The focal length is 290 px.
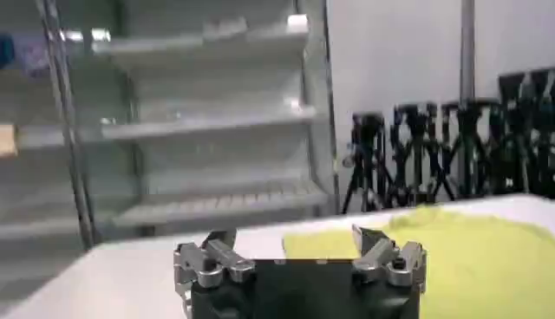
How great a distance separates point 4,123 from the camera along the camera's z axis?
1.46 metres

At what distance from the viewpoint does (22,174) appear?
147.9cm

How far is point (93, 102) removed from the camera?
1167 mm

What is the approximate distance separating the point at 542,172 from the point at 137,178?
199.0cm

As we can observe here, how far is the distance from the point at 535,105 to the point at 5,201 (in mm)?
2681

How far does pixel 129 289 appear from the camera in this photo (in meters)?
0.52

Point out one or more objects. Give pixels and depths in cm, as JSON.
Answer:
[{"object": "shirt", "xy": [468, 250], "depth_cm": 53.7}]

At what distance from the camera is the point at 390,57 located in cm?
178.3

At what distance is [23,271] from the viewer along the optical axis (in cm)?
152.6

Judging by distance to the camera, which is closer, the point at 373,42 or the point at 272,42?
the point at 272,42

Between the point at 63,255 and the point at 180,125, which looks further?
the point at 63,255

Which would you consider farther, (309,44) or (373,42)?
(373,42)

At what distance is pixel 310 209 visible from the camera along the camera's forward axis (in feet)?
5.05

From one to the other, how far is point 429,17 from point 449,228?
5.404 ft

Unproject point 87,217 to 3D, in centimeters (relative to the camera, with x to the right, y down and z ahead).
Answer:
(-70.4, 19.9, 104.5)

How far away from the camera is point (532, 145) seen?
1368 mm

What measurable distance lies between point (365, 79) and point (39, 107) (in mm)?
1828

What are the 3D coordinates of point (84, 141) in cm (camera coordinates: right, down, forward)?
(-74.2, -8.2, 108.7)
